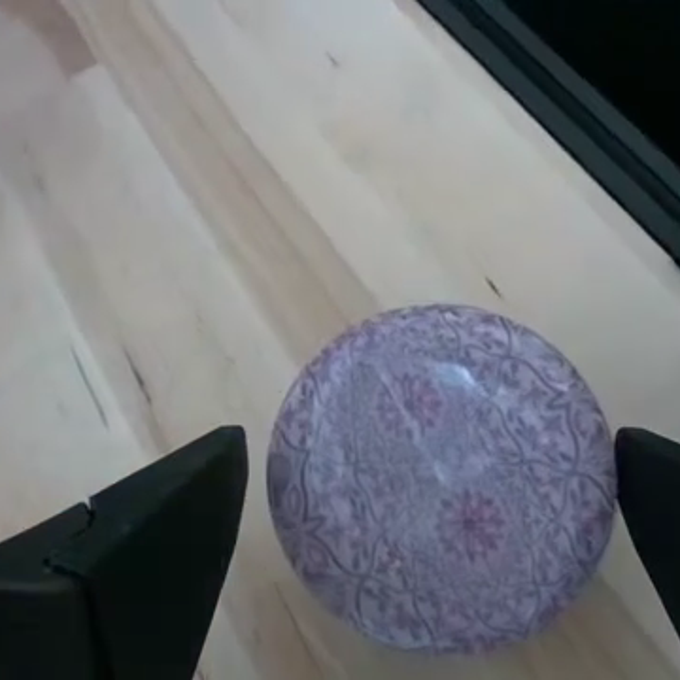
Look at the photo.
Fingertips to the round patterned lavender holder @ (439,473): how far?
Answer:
Around 0.9 cm to the round patterned lavender holder @ (439,473).
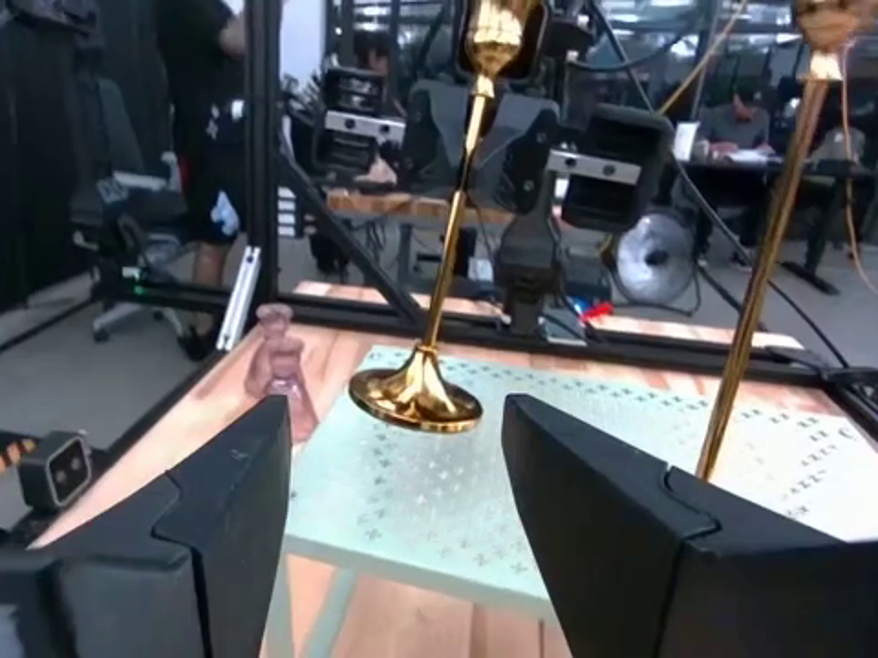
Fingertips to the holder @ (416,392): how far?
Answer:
Around 17.4 cm to the holder @ (416,392).
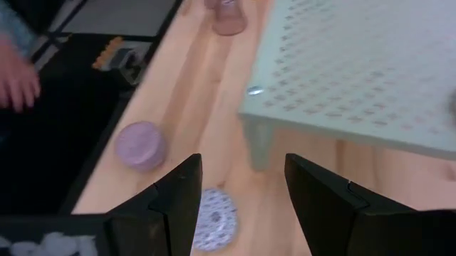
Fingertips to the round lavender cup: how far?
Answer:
Around 21.6 cm to the round lavender cup.
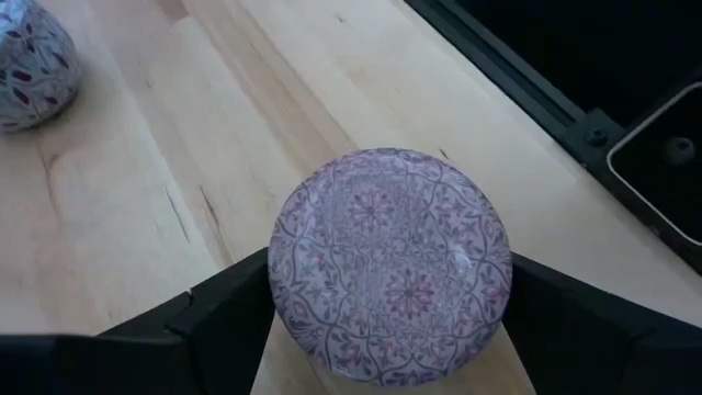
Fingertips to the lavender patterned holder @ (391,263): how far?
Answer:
Around 2.8 cm to the lavender patterned holder.
